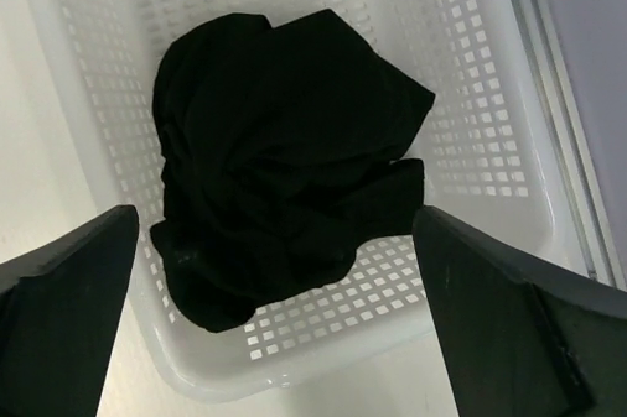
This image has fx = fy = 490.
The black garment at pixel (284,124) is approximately 8 inches in width.
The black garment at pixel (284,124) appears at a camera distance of 12 inches.
